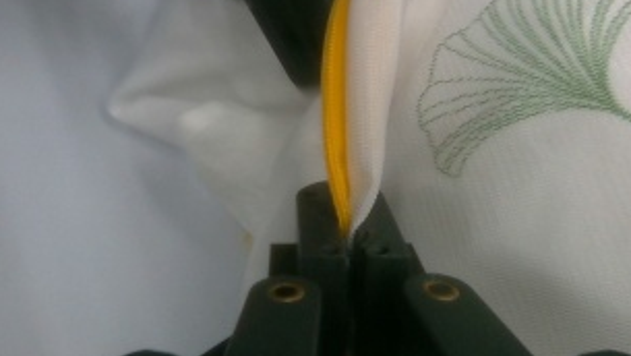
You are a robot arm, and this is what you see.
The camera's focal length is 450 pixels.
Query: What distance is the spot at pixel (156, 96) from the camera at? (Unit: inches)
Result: 6.8 inches
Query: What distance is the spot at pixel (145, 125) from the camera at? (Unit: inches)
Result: 6.8 inches
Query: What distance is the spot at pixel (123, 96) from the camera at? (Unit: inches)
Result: 6.8 inches
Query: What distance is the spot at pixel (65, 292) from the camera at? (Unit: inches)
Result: 5.9 inches
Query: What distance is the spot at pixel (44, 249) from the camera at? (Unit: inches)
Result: 6.0 inches
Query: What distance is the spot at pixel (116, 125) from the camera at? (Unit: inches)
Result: 6.7 inches
